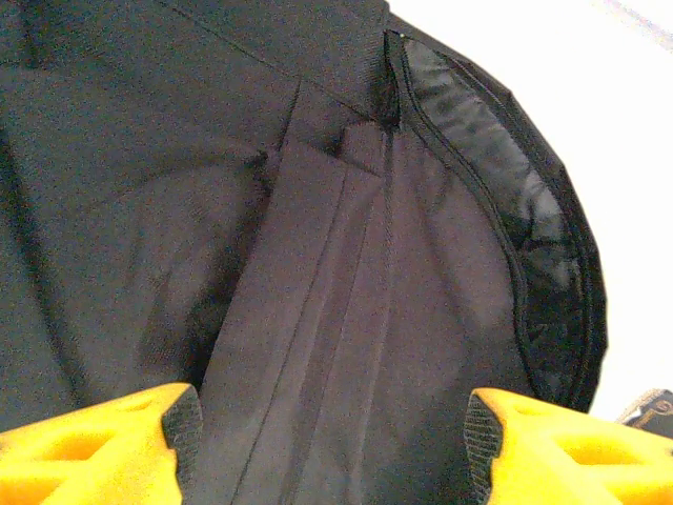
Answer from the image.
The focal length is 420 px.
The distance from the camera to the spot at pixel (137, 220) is 14 centimeters.
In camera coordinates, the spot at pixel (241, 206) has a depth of 16 centimeters.
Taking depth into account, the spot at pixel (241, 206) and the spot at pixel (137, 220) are 4 centimeters apart.
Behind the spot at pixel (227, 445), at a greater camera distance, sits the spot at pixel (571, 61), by 28 centimeters.
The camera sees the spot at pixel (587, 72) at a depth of 43 centimeters.
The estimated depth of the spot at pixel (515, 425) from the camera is 7 centimeters.
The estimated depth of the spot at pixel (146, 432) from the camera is 7 centimeters.
